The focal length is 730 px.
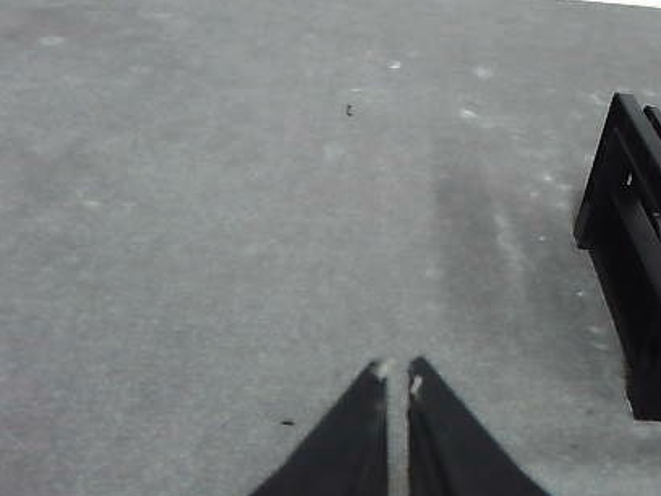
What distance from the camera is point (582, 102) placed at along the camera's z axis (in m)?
0.493

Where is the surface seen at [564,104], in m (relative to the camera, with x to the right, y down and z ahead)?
(0.160, -0.098, 0.489)

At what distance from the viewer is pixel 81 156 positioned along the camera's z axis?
0.401 metres

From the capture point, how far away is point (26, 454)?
0.251 m

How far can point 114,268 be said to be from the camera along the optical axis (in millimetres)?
328

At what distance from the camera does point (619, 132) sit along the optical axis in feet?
1.013

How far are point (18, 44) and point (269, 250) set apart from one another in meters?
0.289

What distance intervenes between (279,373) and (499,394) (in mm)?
83

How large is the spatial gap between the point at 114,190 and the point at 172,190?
2.8 centimetres

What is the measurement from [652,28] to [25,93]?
0.509 m

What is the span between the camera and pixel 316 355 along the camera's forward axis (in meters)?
0.289

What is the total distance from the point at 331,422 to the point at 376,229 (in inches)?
10.27

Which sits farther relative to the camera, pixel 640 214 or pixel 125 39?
pixel 125 39

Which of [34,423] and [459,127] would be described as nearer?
[34,423]

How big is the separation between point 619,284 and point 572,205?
0.280ft

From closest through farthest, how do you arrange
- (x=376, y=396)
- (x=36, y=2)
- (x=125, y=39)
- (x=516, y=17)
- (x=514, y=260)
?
1. (x=376, y=396)
2. (x=514, y=260)
3. (x=125, y=39)
4. (x=36, y=2)
5. (x=516, y=17)

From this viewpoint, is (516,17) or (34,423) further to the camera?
(516,17)

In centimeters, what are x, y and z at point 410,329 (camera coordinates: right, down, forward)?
(3.3, 3.4, 30.3)

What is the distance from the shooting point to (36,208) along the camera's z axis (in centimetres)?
36.2

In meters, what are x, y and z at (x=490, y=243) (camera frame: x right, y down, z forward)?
(0.078, -0.002, 0.354)

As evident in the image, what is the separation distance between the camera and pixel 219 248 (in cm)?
34.1

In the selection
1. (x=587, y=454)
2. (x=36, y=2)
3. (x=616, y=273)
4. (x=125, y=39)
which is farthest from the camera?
(x=36, y=2)

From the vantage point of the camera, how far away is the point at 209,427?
261mm
